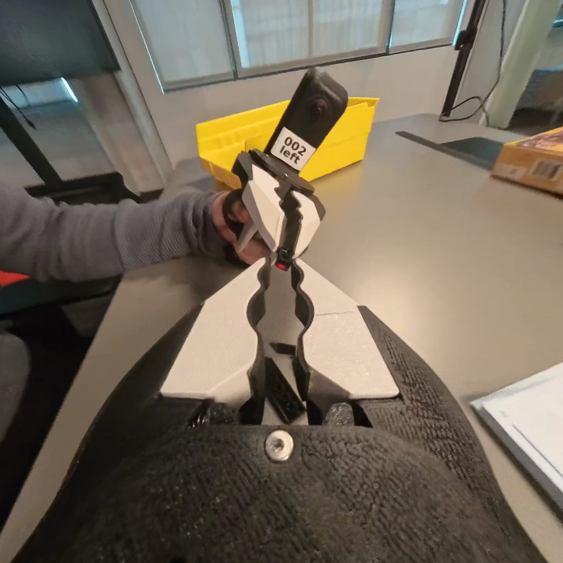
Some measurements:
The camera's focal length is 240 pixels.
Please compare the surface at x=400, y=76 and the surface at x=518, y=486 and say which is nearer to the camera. Pretty sure it's the surface at x=518, y=486.
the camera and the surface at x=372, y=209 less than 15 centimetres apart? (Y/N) N
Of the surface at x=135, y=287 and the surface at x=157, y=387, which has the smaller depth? Should be the surface at x=157, y=387.
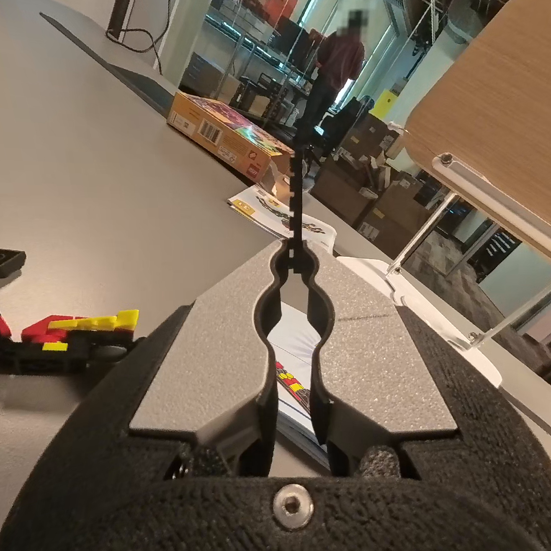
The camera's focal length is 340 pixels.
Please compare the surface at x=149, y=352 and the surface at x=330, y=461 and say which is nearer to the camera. Pretty sure it's the surface at x=149, y=352.
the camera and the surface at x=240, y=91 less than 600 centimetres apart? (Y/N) Y
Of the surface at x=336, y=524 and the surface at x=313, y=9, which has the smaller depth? Should be the surface at x=336, y=524.
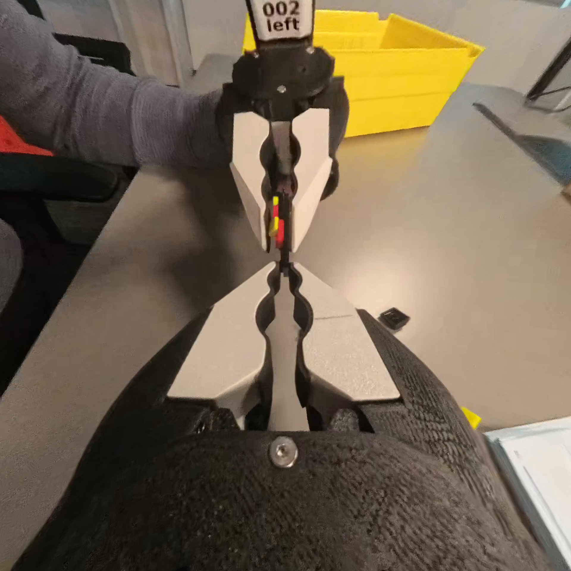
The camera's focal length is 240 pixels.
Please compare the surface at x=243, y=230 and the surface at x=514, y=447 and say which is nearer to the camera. Pretty sure it's the surface at x=514, y=447.
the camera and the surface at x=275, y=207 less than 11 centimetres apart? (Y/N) N
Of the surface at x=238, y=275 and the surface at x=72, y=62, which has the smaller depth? Should be the surface at x=238, y=275.
